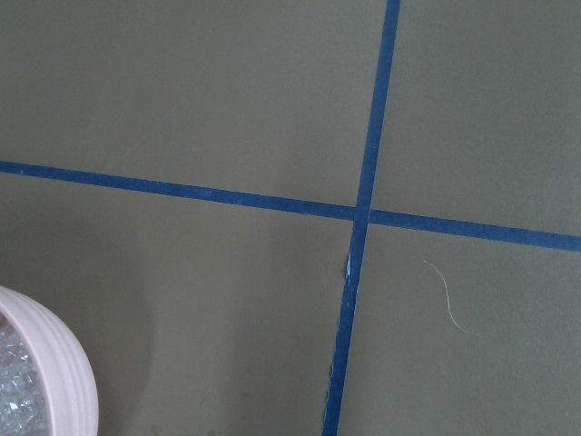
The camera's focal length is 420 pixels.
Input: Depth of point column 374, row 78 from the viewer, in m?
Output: 0.317
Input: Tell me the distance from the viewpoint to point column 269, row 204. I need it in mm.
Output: 317
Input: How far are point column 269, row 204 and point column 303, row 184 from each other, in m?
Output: 0.030
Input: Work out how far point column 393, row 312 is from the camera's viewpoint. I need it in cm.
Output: 29.2
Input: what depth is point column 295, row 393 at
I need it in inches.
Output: 11.6
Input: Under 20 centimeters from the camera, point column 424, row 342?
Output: Nope
